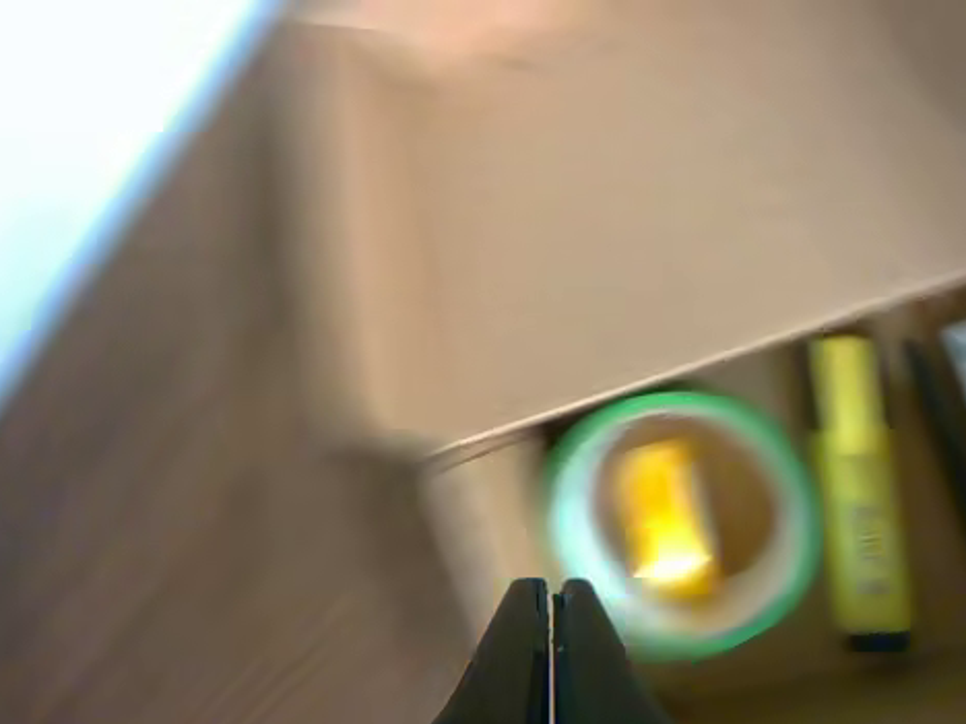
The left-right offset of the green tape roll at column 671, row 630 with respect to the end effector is 0.042 metres right.
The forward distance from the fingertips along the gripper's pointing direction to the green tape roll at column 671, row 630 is 0.112 metres.
